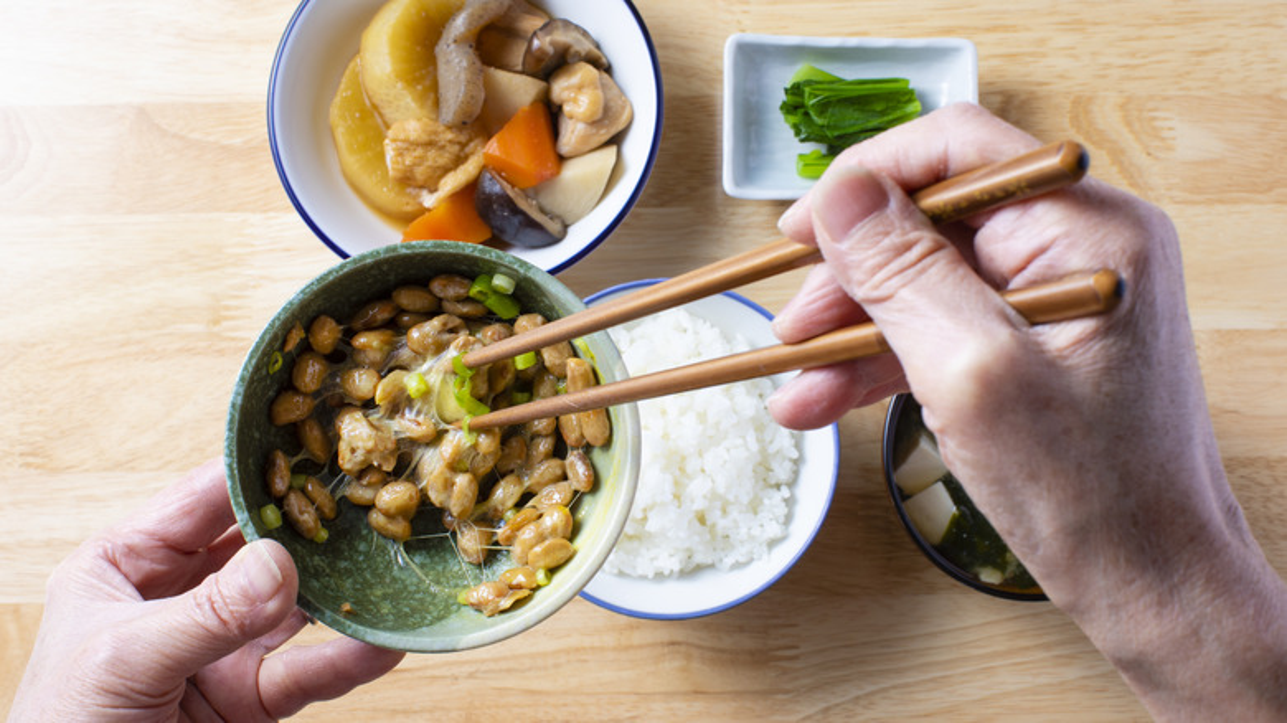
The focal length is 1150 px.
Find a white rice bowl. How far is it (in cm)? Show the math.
Pixel: (711, 472)
Opposite edges: (705, 614), (721, 294)
Size in pixels = sqrt((721 - 705)**2 + (614 - 294)**2) = 320 px
Physical size ~ 12.1 cm
Distance = focal length * physical size / size in pixels = 1150 * 12.1 / 320 = 43.5 cm
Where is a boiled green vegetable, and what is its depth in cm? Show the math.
Pixel: (842, 111)
Opposite edges: (787, 124), (914, 94)
Size in pixels = sqrt((914 - 787)**2 + (124 - 94)**2) = 130 px
Physical size ~ 5.3 cm
Distance = focal length * physical size / size in pixels = 1150 * 5.3 / 130 = 46.9 cm
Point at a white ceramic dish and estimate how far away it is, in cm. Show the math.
Pixel: (799, 524)
Opposite edges: (700, 616), (769, 316)
Size in pixels = sqrt((769 - 700)**2 + (616 - 316)**2) = 308 px
Physical size ~ 11.5 cm
Distance = focal length * physical size / size in pixels = 1150 * 11.5 / 308 = 42.9 cm
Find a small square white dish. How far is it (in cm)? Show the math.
Pixel: (839, 56)
Opposite edges: (723, 132), (971, 43)
Size in pixels = sqrt((971 - 723)**2 + (132 - 43)**2) = 263 px
Physical size ~ 10.7 cm
Distance = focal length * physical size / size in pixels = 1150 * 10.7 / 263 = 46.8 cm
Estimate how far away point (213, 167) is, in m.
0.466
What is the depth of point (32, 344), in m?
0.466
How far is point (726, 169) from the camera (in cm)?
44.7
